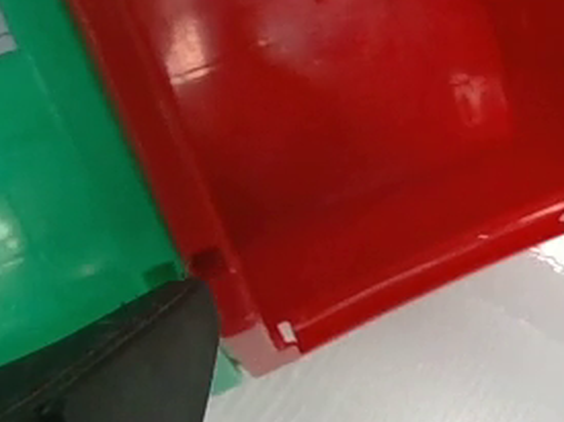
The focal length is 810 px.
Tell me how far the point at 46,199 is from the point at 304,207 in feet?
0.239

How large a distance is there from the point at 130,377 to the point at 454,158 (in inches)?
6.40

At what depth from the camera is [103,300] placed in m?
0.241

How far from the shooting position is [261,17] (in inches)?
9.14

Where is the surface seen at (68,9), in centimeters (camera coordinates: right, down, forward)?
(-3.7, -3.6, 15.1)

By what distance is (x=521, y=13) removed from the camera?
0.218m

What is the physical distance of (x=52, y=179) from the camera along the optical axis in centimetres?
22.9

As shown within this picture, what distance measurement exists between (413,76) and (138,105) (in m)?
0.111

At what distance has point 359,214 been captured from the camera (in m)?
0.244

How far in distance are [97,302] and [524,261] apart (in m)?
0.139

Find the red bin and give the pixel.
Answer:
(415, 99)

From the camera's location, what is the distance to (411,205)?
23.9cm

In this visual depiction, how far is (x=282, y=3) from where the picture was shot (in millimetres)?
232

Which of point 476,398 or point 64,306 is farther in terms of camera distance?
point 476,398

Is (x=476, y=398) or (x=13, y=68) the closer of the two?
(x=13, y=68)

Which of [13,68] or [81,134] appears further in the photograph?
[13,68]

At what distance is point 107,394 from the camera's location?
0.105 m

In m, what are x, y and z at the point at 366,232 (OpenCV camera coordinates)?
(0.025, 0.006, 0.235)
